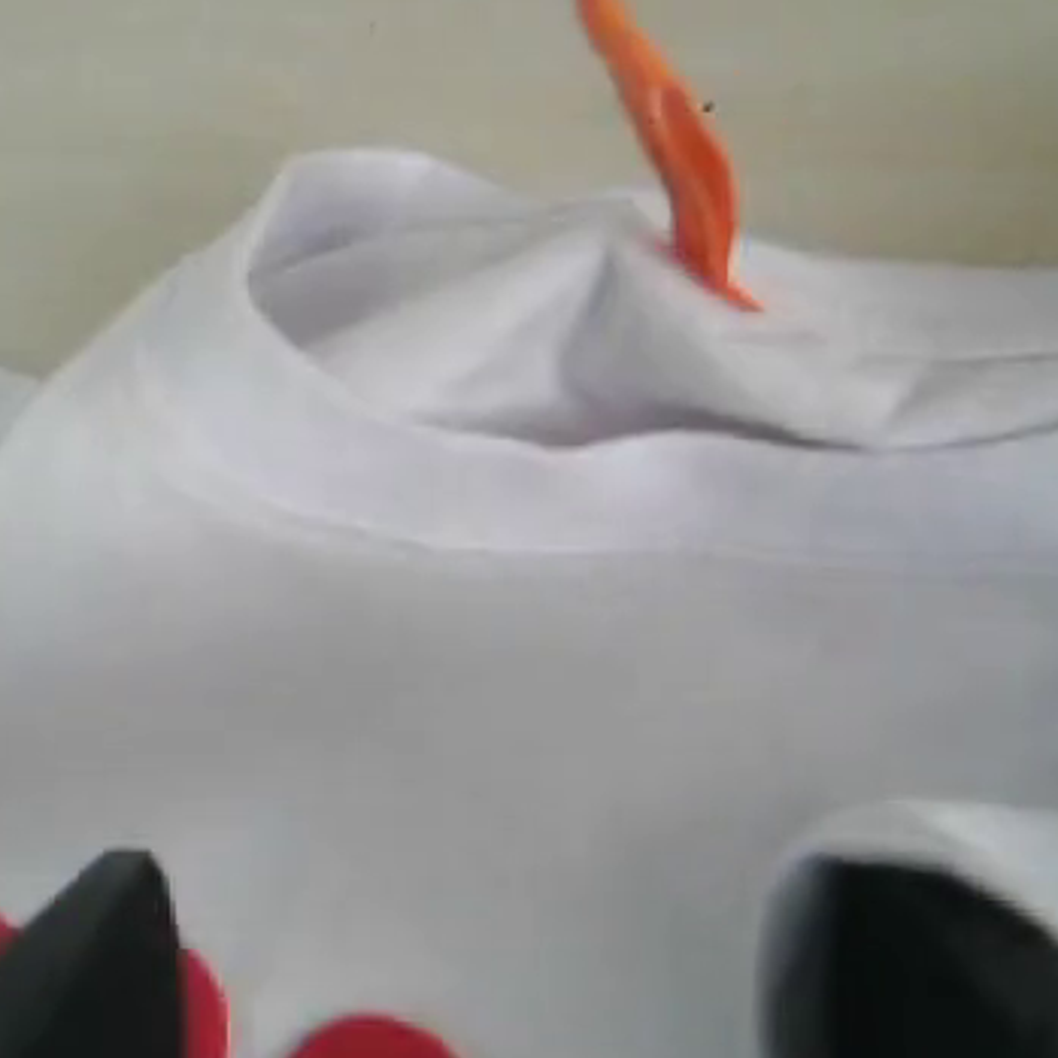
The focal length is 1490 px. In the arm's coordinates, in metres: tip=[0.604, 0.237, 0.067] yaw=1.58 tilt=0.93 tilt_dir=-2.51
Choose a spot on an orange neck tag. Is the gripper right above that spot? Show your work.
Orange neck tag: at (659, 137)
Going straight down, the gripper lands at: (827, 1007)
Offset right in the image ≈ 0.012 m, ignoring height (the point only appears left of the landing spot because of the viewpoint)
Offset up in the image ≈ 0.079 m
Image right, in the arm's axes = (cos(yaw), sin(yaw)) = (cos(1.58), sin(1.58)) = (-0.009, 1.000)
Image up, in the arm's axes = (-sin(yaw), cos(yaw)) = (-1.000, -0.009)
Move = offset right × image right + offset up × image up = 0.012 × (-0.009, 1.000) + 0.079 × (-1.000, -0.009) = (-0.079, 0.011) m
New position = tip + move = (0.604, 0.237) + (-0.079, 0.011) = (0.525, 0.248) m
Distance to move = √((-0.079)² + 0.011²) = 0.080 m
Lined up (within 0.02 m)? 0.080 ≥ 0.02, so no
